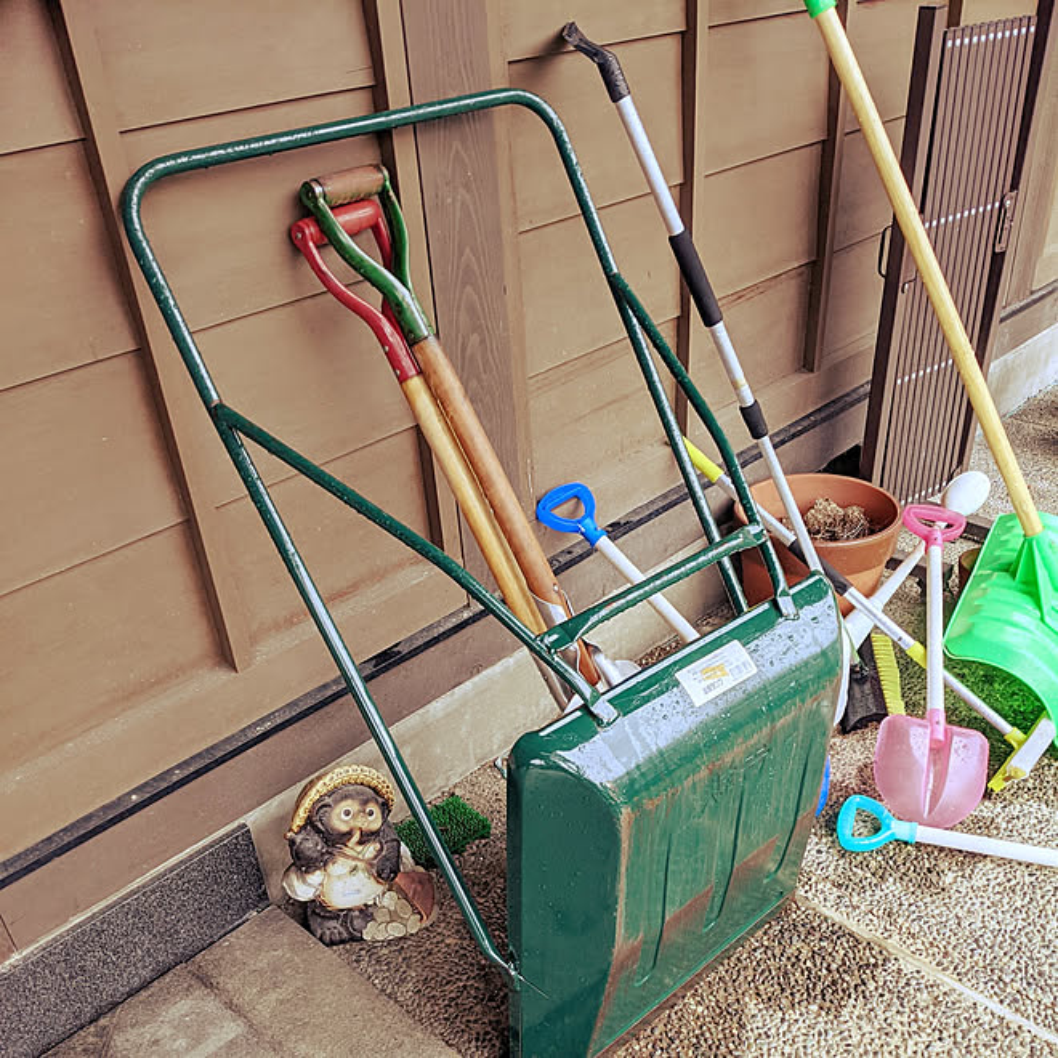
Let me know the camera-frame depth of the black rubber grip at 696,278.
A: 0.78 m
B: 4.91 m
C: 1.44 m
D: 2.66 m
D
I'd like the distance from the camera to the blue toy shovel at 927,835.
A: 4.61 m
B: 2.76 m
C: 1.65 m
B
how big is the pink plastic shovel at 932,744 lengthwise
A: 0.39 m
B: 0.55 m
B
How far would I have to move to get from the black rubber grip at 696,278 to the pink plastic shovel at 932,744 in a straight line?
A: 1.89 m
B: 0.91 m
B
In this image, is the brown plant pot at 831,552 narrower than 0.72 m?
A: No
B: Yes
B
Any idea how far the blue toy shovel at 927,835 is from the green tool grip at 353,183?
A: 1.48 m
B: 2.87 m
A
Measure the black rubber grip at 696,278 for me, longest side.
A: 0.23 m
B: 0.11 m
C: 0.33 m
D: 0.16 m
D
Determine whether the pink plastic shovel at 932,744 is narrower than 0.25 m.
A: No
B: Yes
B
